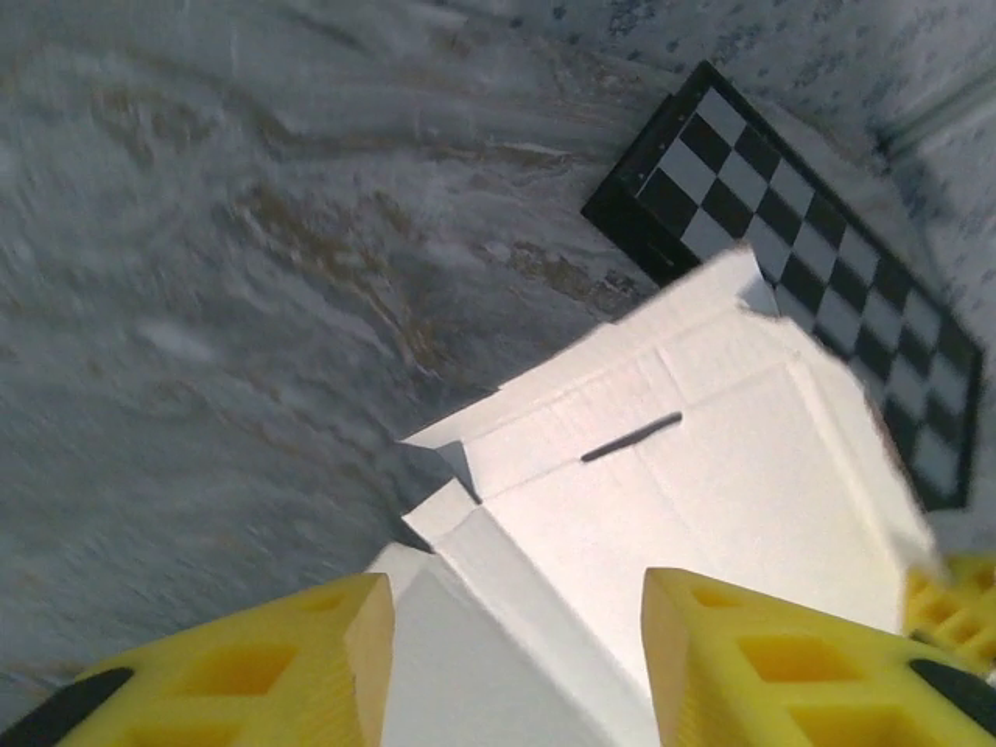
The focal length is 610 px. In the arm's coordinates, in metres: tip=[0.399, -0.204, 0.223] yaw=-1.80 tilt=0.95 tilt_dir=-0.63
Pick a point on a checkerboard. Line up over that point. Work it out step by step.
Checkerboard: at (707, 179)
Where the gripper would land: (290, 621)
Offset right in the image: about 0.238 m
Offset up in the image: about 0.292 m
Image right, in the arm's axes = (cos(yaw), sin(yaw)) = (cos(-1.80), sin(-1.80)) = (-0.227, -0.974)
Image up, in the arm's axes = (-sin(yaw), cos(yaw)) = (0.974, -0.227)
Move = offset right * image right + offset up * image up = 0.238 * (-0.227, -0.974) + 0.292 * (0.974, -0.227) = (0.230, -0.298) m
Goal = tip + move = (0.399, -0.204) + (0.230, -0.298) = (0.629, -0.502) m
Distance to move = sqrt(0.230^2 + (-0.298)^2) = 0.376 m
Lined up already (within 0.02 m)? 0.376 >= 0.02, so no
